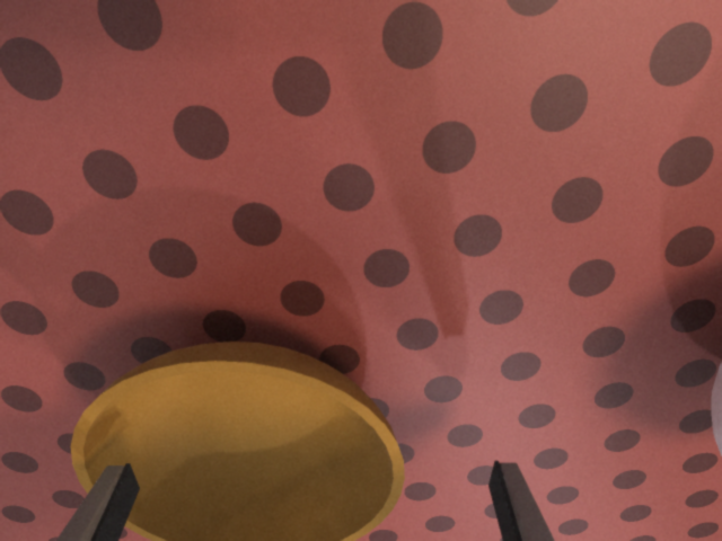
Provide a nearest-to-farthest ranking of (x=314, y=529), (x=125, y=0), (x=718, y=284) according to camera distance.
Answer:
(x=125, y=0) → (x=718, y=284) → (x=314, y=529)

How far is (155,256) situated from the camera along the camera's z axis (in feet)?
0.38

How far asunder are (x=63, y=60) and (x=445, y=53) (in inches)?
2.90

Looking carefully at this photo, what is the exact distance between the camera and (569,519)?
182mm

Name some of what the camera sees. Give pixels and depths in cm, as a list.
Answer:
- bowl (243, 446): 14.9 cm

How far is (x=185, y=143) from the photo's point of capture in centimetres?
10.1

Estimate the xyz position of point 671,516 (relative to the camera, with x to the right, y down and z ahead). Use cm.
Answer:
(11.9, 9.5, 18.2)

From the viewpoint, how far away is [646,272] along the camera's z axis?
4.72 inches

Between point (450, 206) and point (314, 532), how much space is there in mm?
110

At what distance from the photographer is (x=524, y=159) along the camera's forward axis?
0.10m

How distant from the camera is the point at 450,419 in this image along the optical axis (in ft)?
0.49

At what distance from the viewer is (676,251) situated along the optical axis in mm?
117

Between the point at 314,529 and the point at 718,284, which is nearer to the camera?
the point at 718,284

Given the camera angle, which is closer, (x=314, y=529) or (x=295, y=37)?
(x=295, y=37)

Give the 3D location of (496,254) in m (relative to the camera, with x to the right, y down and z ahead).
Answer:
(0.033, -0.004, 0.116)

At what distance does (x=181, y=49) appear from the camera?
0.297ft

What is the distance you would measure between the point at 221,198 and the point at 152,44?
0.03 m

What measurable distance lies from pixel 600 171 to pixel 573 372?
6.3 centimetres
